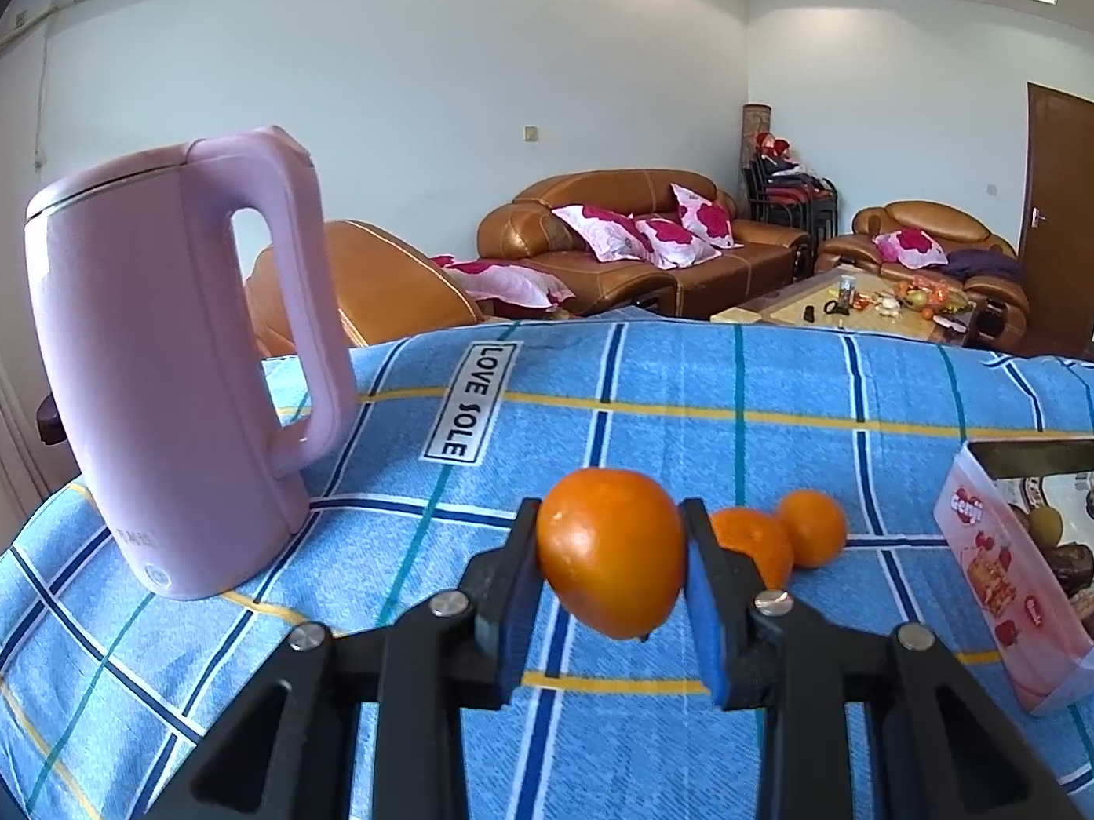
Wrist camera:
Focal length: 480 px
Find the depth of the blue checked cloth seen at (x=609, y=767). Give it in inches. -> 4.9 in
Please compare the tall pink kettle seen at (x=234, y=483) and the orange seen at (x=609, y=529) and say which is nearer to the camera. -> The orange
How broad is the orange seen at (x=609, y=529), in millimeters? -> 32 mm
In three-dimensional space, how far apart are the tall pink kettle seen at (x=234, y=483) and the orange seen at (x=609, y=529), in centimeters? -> 20.4 cm
